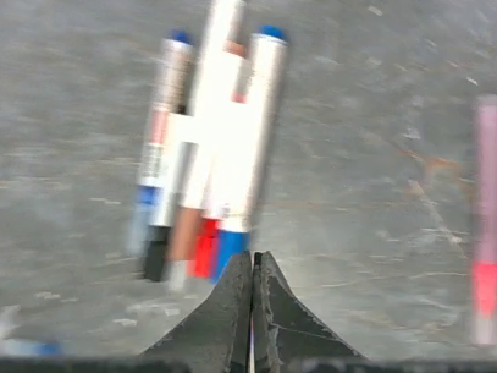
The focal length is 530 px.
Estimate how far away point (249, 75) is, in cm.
29.4
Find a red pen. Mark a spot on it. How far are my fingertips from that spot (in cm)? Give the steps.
Where the fingertips would meet: pixel (252, 263), depth ≈ 15.0 cm
Red pen: pixel (489, 121), depth ≈ 26.0 cm
Forward = object depth - fingertip depth = 26.0 - 15.0 = 11.0 cm
Right of the fingertips ≈ 11.6 cm
Down from the fingertips ≈ -5.7 cm
Straight-line distance = sqrt(forward^2 + right^2 + down^2) = sqrt(11.0^2 + 11.6^2 + (-5.7)^2) = 17.0 cm
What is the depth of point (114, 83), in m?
0.334
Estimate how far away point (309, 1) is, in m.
0.291
